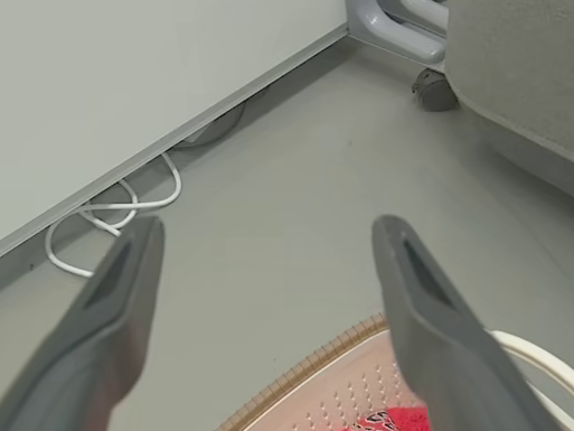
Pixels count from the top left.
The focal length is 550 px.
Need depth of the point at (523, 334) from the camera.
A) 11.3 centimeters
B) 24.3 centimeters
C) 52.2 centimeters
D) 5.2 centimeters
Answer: C
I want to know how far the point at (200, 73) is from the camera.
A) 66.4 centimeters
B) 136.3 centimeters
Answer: A
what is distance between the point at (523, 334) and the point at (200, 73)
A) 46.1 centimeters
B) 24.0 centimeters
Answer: A
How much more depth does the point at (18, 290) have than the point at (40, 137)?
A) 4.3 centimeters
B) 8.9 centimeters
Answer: B
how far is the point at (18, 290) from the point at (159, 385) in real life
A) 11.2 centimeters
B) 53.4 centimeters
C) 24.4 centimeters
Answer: C
